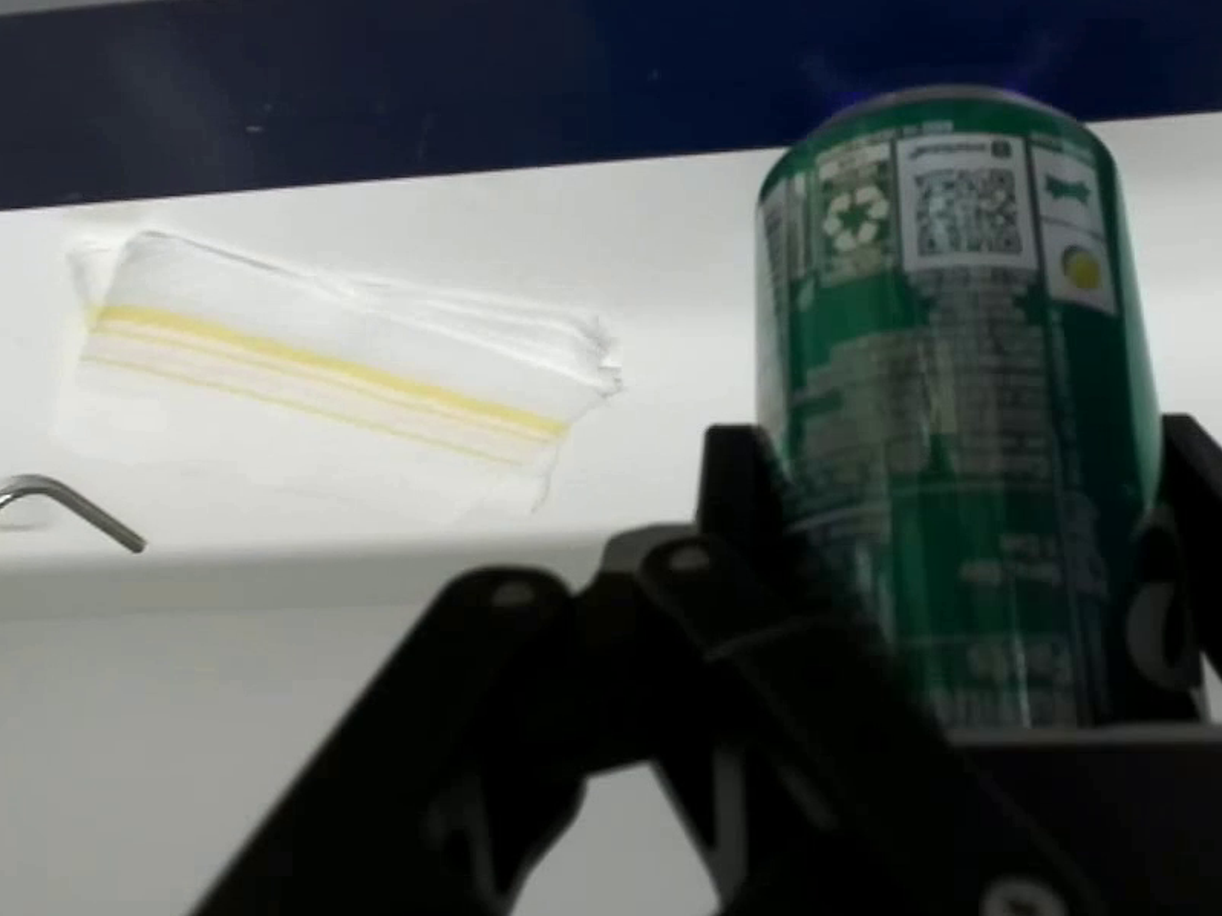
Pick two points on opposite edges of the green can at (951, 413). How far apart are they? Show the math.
Physical span ≈ 5.1 cm
Opposite edges: (767, 434), (1153, 390)
Span in the image = √((1153 − 767)² + (434 − 390)²) = 388 px
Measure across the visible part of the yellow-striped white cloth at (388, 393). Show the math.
Physical span ≈ 14.9 cm
Opposite edges: (86, 337), (568, 427)
Span in the image = √((568 − 86)² + (427 − 337)²) = 490 px
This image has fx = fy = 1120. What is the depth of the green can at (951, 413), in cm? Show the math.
Depth = focal length × physical span / span in the image = 1120 × 5.1 / 388 = 14.7 cm
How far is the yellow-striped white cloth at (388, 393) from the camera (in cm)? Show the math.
Depth = focal length × physical span / span in the image = 1120 × 14.9 / 490 = 34.1 cm
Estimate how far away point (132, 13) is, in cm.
31.9
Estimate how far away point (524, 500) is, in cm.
44.6
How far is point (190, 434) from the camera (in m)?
0.39
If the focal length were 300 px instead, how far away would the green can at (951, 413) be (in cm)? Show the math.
Depth = focal length × physical span / span in the image = 300 × 5.1 / 388 = 3.9 cm
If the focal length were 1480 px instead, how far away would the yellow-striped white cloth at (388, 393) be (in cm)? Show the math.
Depth = focal length × physical span / span in the image = 1480 × 14.9 / 490 = 45.0 cm
